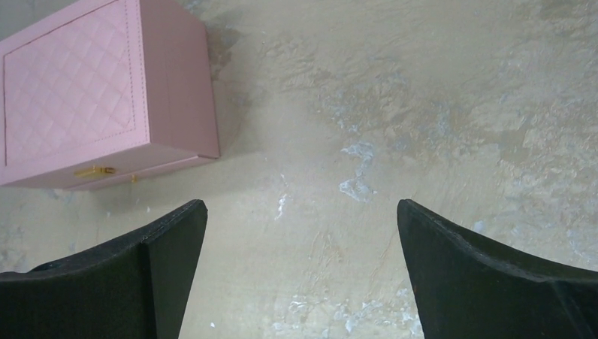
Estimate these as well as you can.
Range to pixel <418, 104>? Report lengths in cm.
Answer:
30.8 centimeters.
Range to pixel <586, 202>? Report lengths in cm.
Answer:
25.4 centimeters.
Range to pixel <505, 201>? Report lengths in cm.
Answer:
27.5 centimeters.
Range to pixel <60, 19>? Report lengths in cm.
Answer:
34.7 centimeters.
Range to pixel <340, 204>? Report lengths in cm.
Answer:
32.8 centimeters.
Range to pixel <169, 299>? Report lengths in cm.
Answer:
10.9 centimeters.
